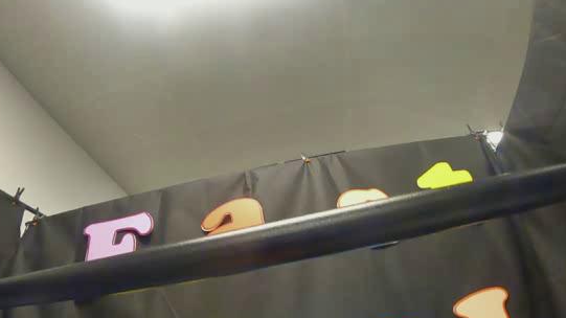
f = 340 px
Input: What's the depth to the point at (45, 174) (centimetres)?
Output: 182.8 cm.
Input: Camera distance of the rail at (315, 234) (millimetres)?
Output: 118 mm.
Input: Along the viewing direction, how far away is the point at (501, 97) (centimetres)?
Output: 266.3 cm.
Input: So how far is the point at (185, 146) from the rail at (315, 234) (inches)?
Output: 109.3 in.
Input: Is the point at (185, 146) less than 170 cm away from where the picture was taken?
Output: No.
